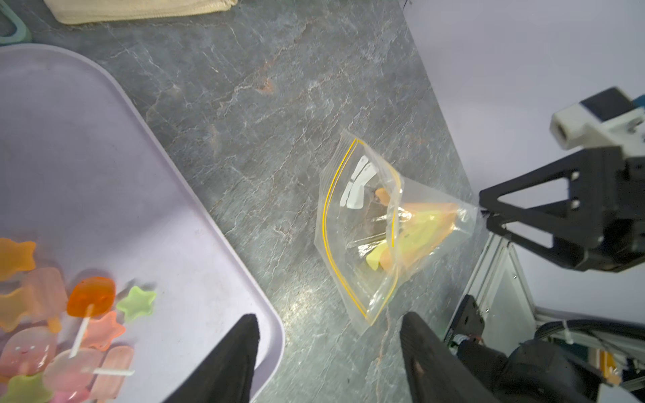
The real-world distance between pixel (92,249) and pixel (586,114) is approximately 324 millimeters.
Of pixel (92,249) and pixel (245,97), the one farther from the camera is pixel (245,97).
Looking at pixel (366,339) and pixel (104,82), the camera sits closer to pixel (104,82).
